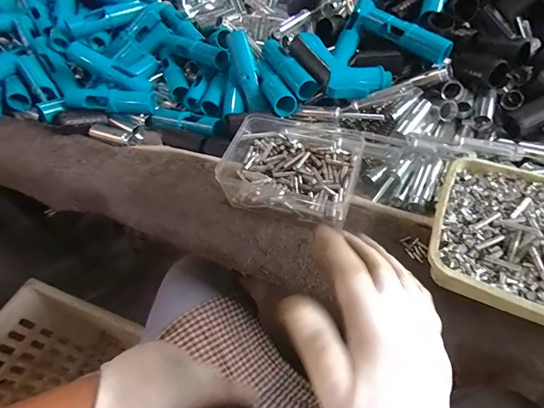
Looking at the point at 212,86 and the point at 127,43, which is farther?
the point at 127,43

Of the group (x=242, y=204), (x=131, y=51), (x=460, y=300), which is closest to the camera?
(x=460, y=300)

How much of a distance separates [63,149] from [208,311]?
12.13 inches

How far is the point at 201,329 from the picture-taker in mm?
488

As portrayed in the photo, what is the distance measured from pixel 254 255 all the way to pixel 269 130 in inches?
6.36

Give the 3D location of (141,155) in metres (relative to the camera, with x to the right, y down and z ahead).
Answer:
(-0.177, -0.066, 0.475)

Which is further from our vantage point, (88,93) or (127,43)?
(127,43)

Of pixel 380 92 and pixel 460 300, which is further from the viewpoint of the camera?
pixel 380 92

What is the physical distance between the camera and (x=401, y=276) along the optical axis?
229 millimetres

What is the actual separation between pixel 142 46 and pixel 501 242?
0.60 metres

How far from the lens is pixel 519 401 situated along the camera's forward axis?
41.1 centimetres

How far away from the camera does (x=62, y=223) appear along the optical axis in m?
1.09

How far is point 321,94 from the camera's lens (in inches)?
19.09

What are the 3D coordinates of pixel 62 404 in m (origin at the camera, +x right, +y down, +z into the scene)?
(-0.180, 0.173, 0.304)

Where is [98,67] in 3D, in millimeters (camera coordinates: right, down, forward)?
(-267, -211, 542)

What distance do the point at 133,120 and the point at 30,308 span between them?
48.3 centimetres

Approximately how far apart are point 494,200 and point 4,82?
0.70m

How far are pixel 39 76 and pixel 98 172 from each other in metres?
0.26

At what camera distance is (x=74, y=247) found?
1082 mm

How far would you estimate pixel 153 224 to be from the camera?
0.43 meters

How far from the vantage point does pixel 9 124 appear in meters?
0.56

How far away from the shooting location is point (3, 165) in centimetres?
49.4

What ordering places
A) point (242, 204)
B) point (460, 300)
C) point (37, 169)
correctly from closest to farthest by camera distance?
point (460, 300) → point (242, 204) → point (37, 169)
